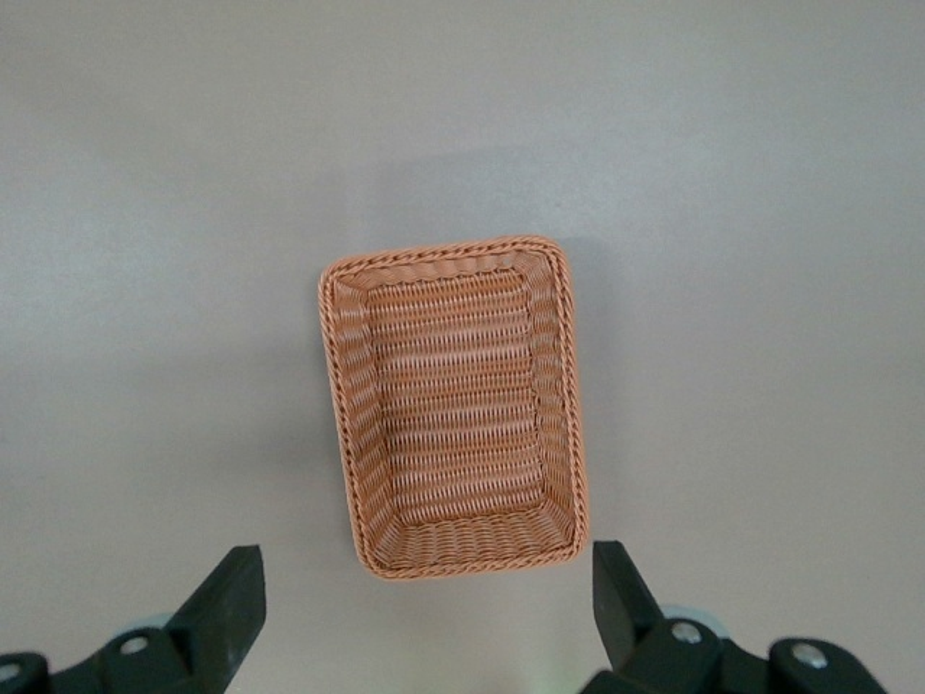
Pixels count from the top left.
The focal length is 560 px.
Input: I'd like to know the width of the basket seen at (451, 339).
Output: approx. 24.2 centimeters
